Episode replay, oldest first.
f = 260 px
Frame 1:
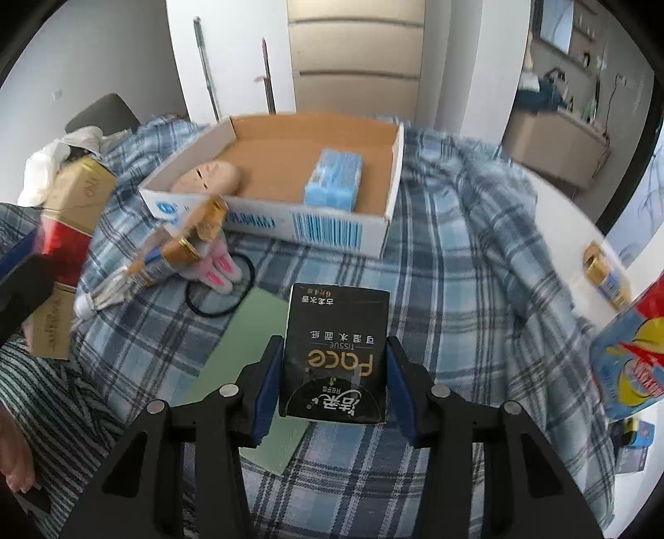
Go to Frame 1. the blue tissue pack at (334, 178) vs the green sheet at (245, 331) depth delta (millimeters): 63
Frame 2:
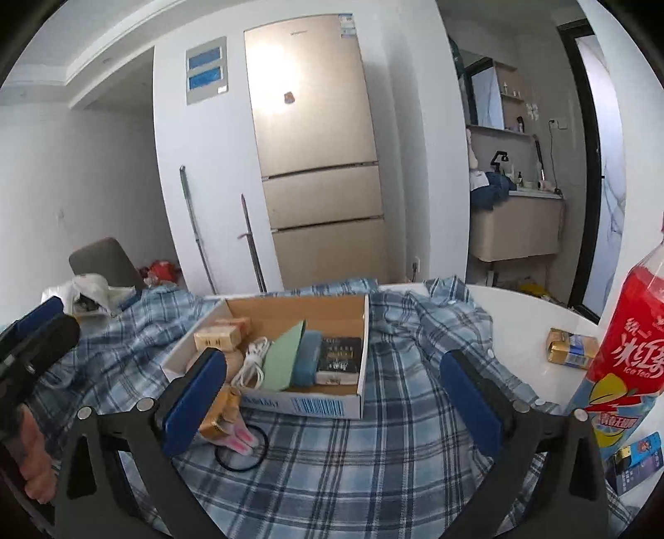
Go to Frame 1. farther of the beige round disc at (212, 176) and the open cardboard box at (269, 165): open cardboard box
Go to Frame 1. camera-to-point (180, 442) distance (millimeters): 60
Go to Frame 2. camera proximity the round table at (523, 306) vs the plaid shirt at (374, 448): plaid shirt
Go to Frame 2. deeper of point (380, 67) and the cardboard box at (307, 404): point (380, 67)
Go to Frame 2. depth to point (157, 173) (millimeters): 2785
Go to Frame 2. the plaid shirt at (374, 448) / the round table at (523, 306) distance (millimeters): 345
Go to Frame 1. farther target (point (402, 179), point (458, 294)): point (402, 179)
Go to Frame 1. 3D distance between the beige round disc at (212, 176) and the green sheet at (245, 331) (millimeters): 181
